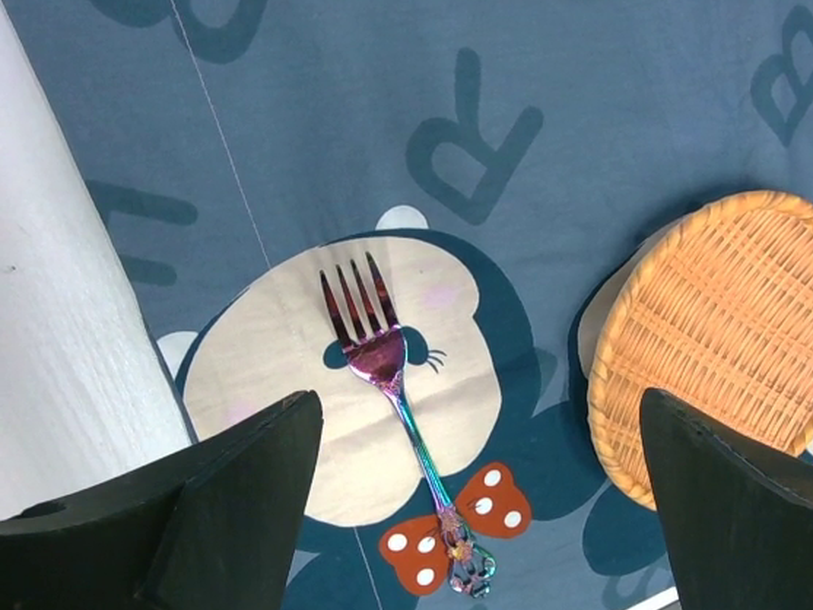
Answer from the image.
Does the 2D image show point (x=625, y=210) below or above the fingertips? Above
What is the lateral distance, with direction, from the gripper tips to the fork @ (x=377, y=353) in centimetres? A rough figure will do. 4 to the left
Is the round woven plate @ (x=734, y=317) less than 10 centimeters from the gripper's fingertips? No
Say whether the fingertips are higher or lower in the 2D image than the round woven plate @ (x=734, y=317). Lower
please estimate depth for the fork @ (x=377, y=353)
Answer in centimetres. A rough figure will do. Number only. 25
